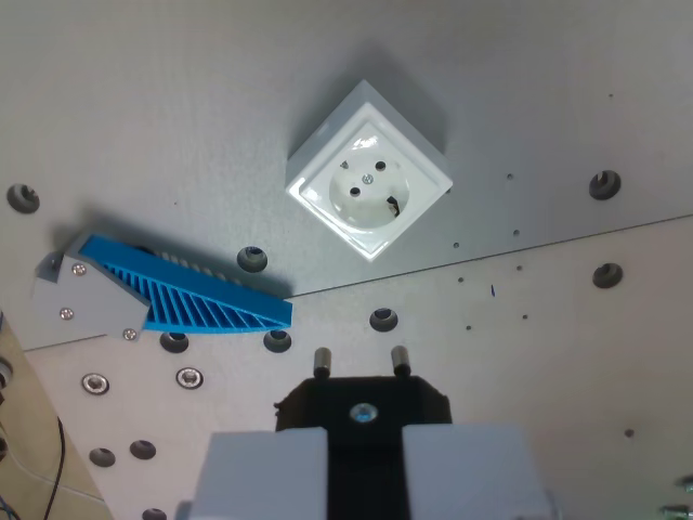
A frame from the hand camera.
Q1. Measure the straight-line distance from the surface at 480,239 to the grey bracket at 79,301. Round it.
A1. roughly 23 centimeters

Q2. the depth at the white socket at 368,180? Round it.
A2. roughly 34 centimeters

Q3. Report the depth value at the surface at 471,341. Round it.
A3. roughly 42 centimeters

Q4. What's the distance from my viewpoint to the grey bracket at 79,301? Round it.
A4. roughly 36 centimeters

Q5. depth from camera for the blue ribbed wedge at 190,294
Round it.
A5. roughly 37 centimeters

Q6. I want to know how far the blue ribbed wedge at 190,294 is from the white socket at 368,180. Round it.
A6. roughly 12 centimeters

Q7. The surface at 232,328 closer than 16 centimeters to the lens? True or false?
A7. false

Q8. How far off is the surface at 140,245 from whoever took this picture? Round it.
A8. roughly 39 centimeters

